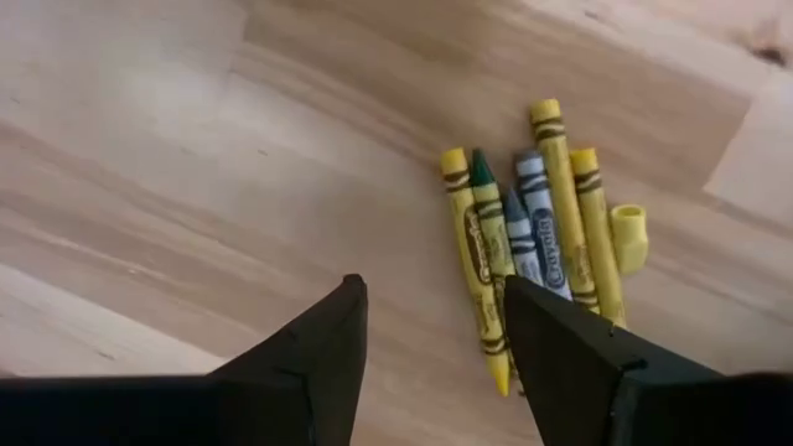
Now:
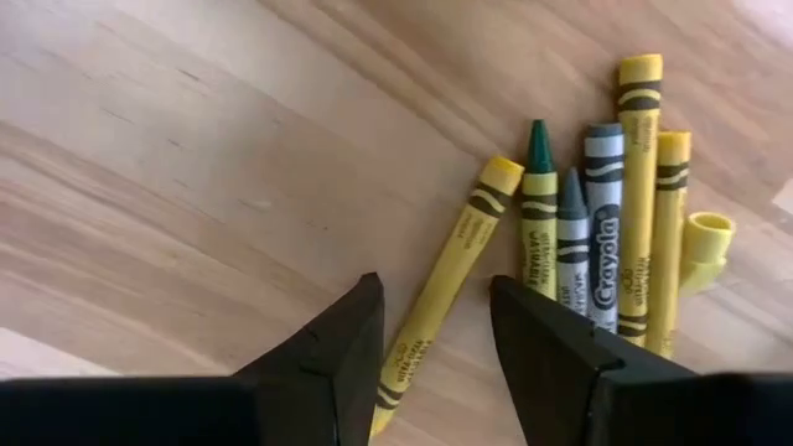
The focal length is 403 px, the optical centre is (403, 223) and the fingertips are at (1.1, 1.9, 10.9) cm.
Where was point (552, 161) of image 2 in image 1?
[493, 179]
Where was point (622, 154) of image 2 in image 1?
[543, 170]
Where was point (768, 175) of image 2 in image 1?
[691, 168]
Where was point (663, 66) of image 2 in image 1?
[560, 106]
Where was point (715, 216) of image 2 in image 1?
[632, 206]
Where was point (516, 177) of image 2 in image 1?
[471, 192]
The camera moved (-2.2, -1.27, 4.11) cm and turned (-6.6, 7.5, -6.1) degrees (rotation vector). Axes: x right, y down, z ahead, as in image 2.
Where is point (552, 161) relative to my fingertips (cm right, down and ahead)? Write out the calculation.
Same point in image 1: (493, 179)
Lens distortion: small
With the camera's turn undone = (493, 179) rotated by (6.6, -7.5, 6.1) degrees = (447, 140)
Shift in x = 447 - 552 = -105 px
Pixels from centre = 447 - 403 = 44 px
Depth = (focal length * move right - pixels from centre * move ahead) / shift = (403 * (-2.2) - 44 * 4.11) / (-105) = (-886.6 - 180.84) / (-105) = -1067.44 / (-105) = 10.2 cm
Right of the camera = (x - centre x) * depth / focal length = (552 - 403) * 10.2 / 403 = 3.8 cm
Down from the camera = (y - centre y) * depth / focal length = (161 - 223) * 10.2 / 403 = -1.6 cm
Offset = (right, down, depth) - fingertips = (3.8, -1.6, 10.2) - (1.1, 1.9, 10.9) = (2.7, -3.5, -0.7) cm
If I closed now, would that point be between the fingertips? no
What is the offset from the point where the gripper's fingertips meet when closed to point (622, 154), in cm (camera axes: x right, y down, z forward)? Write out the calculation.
Same point in image 1: (543, 170)
Lens distortion: small
With the camera's turn undone = (543, 170) rotated by (6.6, -7.5, 6.1) degrees = (495, 137)
Shift in x = 495 - 622 = -127 px
Pixels from centre = 495 - 403 = 92 px
Depth = (focal length * move right - pixels from centre * move ahead) / shift = (403 * (-2.2) - 92 * 4.11) / (-127) = (-886.6 - 378.12) / (-127) = -1264.72 / (-127) = 10.0 cm
Right of the camera = (x - centre x) * depth / focal length = (622 - 403) * 10.0 / 403 = 5.4 cm
Down from the camera = (y - centre y) * depth / focal length = (154 - 223) * 10.0 / 403 = -1.7 cm
Offset = (right, down, depth) - fingertips = (5.4, -1.7, 10.0) - (1.1, 1.9, 10.9) = (4.3, -3.6, -0.9) cm
If I closed now, would that point be between the fingertips? no
